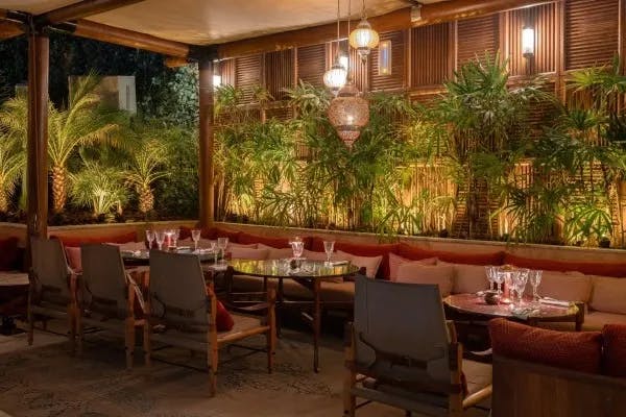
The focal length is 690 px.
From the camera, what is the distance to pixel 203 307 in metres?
4.46

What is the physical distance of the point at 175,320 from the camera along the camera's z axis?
462cm

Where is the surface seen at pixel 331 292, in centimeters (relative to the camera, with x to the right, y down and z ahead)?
(16, 75, 622)

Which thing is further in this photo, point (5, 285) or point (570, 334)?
point (5, 285)

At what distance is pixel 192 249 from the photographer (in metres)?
6.94

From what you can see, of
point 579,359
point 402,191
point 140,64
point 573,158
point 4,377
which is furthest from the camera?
point 140,64

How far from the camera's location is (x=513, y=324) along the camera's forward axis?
2988mm

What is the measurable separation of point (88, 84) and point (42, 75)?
6.72 ft

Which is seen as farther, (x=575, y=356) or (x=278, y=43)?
(x=278, y=43)

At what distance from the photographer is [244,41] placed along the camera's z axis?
8.70 m

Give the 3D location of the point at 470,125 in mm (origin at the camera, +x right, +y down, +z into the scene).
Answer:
(1464, -774, 6480)

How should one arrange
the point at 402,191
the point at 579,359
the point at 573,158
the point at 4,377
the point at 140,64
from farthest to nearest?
the point at 140,64
the point at 402,191
the point at 573,158
the point at 4,377
the point at 579,359

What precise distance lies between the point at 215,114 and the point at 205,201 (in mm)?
1171

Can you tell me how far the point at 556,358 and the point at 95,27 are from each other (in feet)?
21.7

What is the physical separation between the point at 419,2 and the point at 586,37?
1.59 metres

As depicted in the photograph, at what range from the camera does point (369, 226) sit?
747 centimetres

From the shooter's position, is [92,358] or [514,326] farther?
[92,358]

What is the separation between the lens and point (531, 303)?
4.30 meters

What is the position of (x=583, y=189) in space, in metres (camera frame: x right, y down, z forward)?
(2.31, -0.16, 5.94)

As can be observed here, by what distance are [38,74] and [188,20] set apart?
5.69 feet

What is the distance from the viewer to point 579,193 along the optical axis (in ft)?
19.6

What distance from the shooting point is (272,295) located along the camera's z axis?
4.91m

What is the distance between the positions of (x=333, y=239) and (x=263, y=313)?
237 centimetres
